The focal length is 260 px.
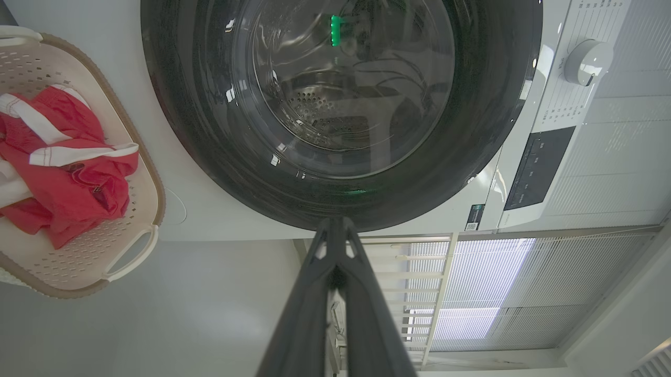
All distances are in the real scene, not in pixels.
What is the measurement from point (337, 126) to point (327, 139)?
27mm

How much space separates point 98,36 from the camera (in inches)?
12.21

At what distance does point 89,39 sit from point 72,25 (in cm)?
2.5

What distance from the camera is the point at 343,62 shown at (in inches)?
14.41

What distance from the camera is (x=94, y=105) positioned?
33.2 centimetres

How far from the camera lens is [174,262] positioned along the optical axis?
64.9 centimetres

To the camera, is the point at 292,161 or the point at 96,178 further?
the point at 292,161

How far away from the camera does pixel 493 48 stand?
0.288 m

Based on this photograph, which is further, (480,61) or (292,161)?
(292,161)

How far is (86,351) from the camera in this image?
411 millimetres

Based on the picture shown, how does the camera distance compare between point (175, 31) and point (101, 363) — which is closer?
point (175, 31)

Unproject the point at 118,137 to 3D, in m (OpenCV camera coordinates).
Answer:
(-0.315, -0.067, 0.360)

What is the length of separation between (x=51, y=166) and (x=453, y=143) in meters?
0.498

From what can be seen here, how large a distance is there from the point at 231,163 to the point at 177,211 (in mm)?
175

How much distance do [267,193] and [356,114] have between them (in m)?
0.190

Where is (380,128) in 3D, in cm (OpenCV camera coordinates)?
(7.0, -8.7, 40.3)

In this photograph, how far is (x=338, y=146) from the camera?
42.7cm

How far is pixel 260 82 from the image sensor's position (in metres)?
0.378

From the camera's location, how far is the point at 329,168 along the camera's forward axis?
43.9 cm

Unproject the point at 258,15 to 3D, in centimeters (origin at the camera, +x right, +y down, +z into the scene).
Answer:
(-9.9, -21.5, 31.9)

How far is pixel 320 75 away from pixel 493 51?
0.223 metres
